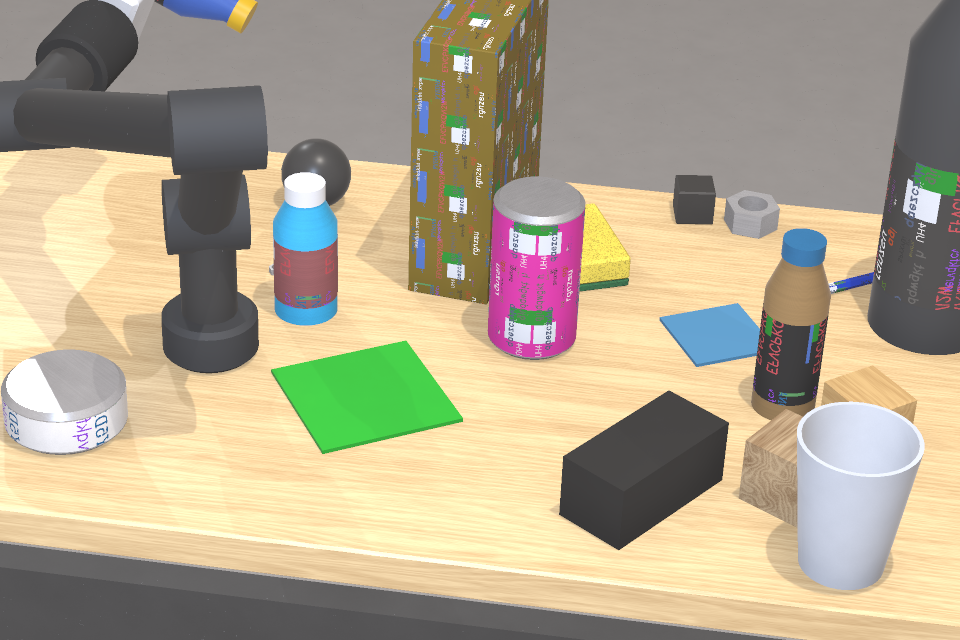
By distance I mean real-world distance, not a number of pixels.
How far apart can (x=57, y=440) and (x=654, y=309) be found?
1.542 ft

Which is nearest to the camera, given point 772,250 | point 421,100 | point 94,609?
point 94,609

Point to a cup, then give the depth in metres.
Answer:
(848, 502), 1.367 metres

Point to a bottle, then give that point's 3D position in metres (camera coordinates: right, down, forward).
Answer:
(793, 328), at (0.217, 0.006, 1.524)

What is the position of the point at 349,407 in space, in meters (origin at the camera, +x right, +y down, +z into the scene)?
(-0.092, 0.062, 1.560)

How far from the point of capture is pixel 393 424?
154.5 cm

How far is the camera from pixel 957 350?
1649mm

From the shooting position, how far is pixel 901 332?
1.647 meters

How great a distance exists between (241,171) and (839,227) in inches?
22.63

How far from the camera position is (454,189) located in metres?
1.637

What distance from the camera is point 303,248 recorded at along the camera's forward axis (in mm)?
1614

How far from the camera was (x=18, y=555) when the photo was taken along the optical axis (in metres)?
1.217

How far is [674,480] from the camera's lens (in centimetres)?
145.9

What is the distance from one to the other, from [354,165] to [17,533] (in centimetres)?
51.8

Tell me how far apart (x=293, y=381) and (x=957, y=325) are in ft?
1.614

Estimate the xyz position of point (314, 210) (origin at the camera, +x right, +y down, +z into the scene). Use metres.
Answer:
(-0.121, -0.080, 1.609)

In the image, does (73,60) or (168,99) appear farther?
(73,60)

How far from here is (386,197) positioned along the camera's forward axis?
5.955ft

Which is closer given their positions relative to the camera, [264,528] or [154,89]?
[264,528]
